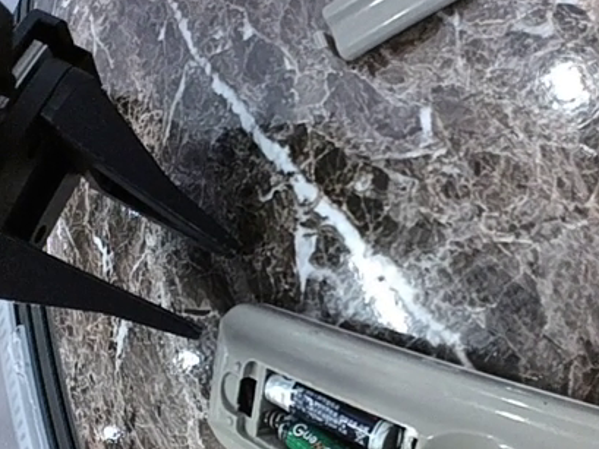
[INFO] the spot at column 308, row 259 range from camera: 0.156 m
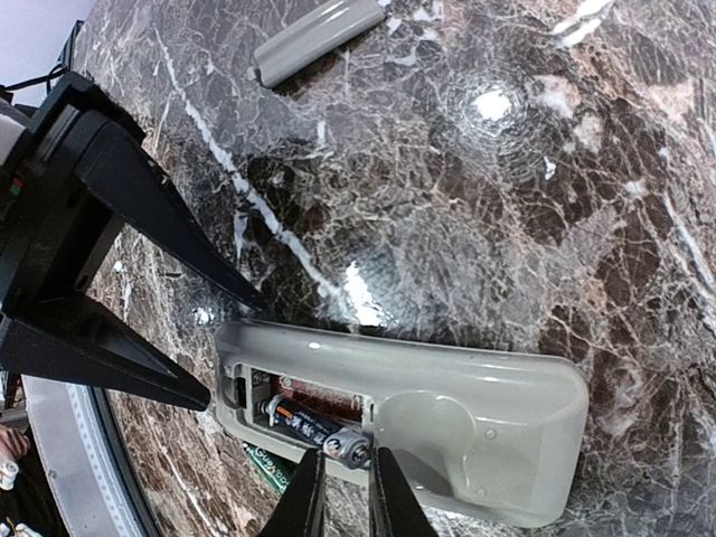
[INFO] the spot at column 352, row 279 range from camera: 0.129 m
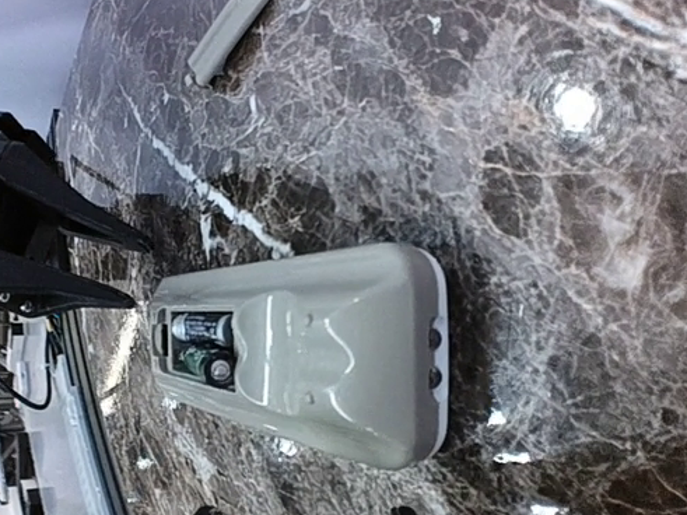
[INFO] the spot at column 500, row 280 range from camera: 0.096 m
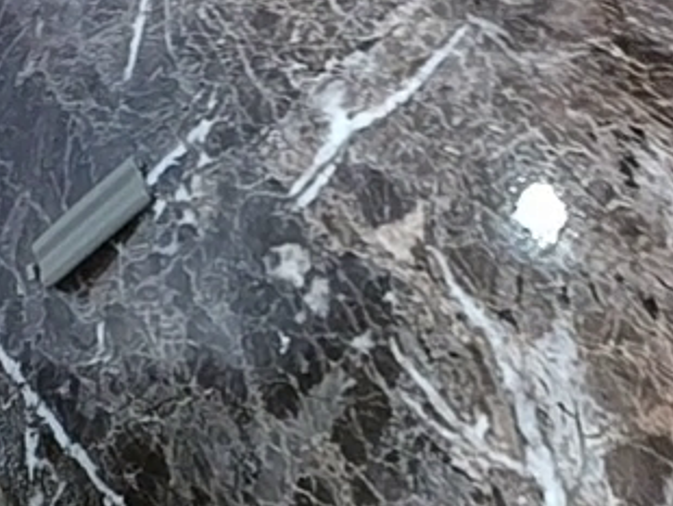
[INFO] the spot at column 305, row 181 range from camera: 0.217 m
